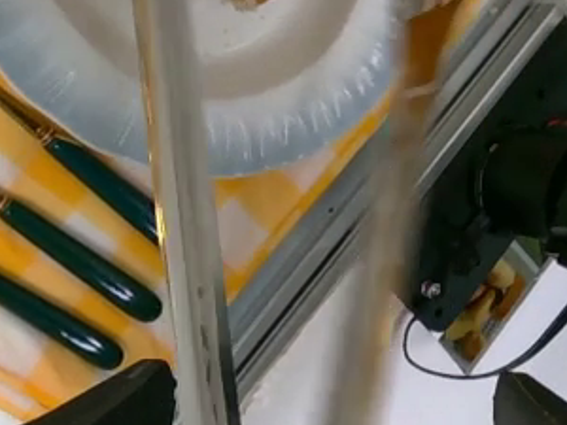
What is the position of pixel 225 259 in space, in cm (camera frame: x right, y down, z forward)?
(-2.7, 2.3, 36.3)

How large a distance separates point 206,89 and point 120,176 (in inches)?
2.09

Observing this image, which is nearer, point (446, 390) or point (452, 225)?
point (452, 225)

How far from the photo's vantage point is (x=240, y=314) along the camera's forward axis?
1.249 ft

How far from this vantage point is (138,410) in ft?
0.425

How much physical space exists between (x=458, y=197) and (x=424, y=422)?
0.144 metres

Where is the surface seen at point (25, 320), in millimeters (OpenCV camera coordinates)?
(-109, 46, 324)

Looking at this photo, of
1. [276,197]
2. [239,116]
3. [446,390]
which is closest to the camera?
[239,116]

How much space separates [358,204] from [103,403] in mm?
297

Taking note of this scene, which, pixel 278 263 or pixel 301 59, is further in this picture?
pixel 278 263

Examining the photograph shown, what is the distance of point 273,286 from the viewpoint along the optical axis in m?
0.388

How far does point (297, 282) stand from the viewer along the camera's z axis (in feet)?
1.292

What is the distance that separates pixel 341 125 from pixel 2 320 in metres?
0.168

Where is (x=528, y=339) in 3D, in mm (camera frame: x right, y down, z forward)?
(167, 86, 489)

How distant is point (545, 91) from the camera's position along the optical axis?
1.462 feet

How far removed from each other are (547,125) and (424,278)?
0.398 feet

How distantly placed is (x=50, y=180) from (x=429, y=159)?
20.8 cm

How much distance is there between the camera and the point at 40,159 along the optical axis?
1.046 feet

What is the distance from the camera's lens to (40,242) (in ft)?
1.050

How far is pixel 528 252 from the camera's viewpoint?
47.3 centimetres

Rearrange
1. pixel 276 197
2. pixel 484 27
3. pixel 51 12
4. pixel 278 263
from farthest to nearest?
pixel 484 27, pixel 278 263, pixel 276 197, pixel 51 12

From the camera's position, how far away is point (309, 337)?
398 mm

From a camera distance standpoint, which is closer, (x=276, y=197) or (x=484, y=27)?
(x=276, y=197)
